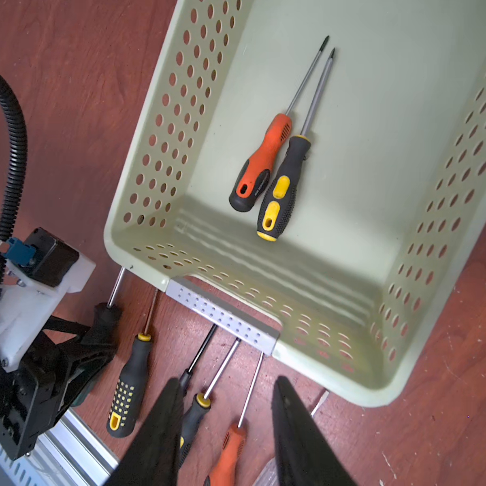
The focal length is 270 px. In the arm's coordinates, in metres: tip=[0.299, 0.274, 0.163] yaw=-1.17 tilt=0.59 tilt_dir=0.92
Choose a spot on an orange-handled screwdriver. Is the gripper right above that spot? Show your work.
Orange-handled screwdriver: pixel (224, 468)
Spot straight below the gripper: (273, 336)
Gap right in the image ~ -0.055 m
Gap up in the image ~ -0.131 m
Image right, in the arm's axes = (cos(yaw), sin(yaw)) = (cos(-1.17), sin(-1.17)) = (0.390, -0.921)
Image up, in the arm's axes = (-sin(yaw), cos(yaw)) = (0.921, 0.390)
Move = gap right * image right + gap up * image up = -0.055 * (0.390, -0.921) + (-0.131) * (0.921, 0.390) = (-0.142, 0.000) m
New position = tip + move = (0.299, 0.274) + (-0.142, 0.000) = (0.157, 0.274) m
Distance to move = sqrt((-0.142)**2 + 0.000**2) = 0.142 m
Lined up (within 0.02 m)? 0.142 >= 0.02, so no
